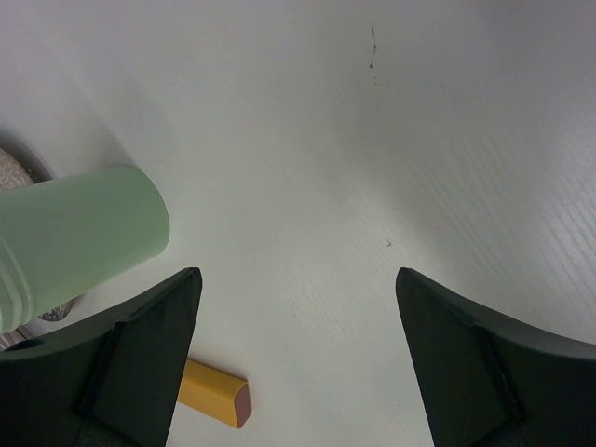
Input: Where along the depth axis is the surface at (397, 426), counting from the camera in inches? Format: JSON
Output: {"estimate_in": 12.8}
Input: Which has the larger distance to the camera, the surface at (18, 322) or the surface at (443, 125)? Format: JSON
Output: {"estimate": "surface at (18, 322)"}
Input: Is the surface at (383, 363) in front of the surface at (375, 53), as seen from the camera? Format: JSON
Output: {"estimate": false}
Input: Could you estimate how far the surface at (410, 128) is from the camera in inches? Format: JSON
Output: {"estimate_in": 9.2}
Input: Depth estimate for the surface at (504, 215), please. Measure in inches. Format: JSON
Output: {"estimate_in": 8.9}
